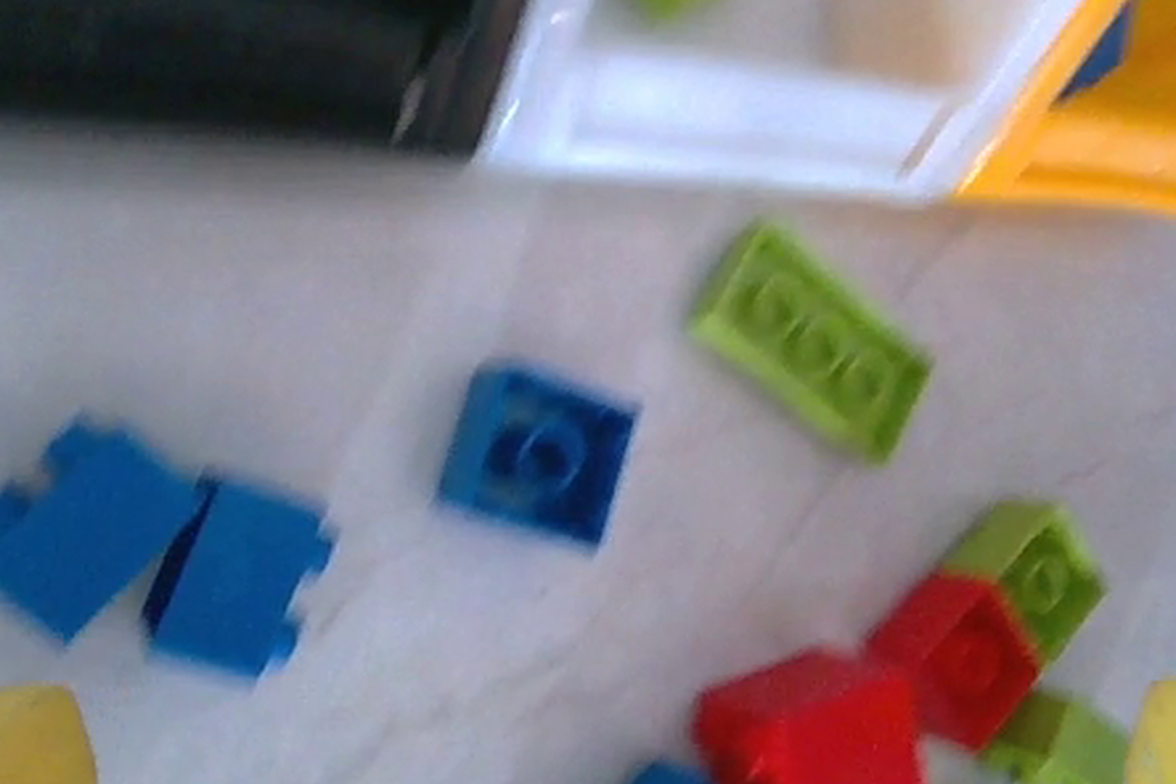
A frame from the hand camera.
If this photo were rotated 180 degrees, would the long lime plate seen at [809, 337] end up left of centre?
Yes.
For someone looking through this camera's viewfinder, is the long lime plate seen at [809, 337] on their left or right?
Right.
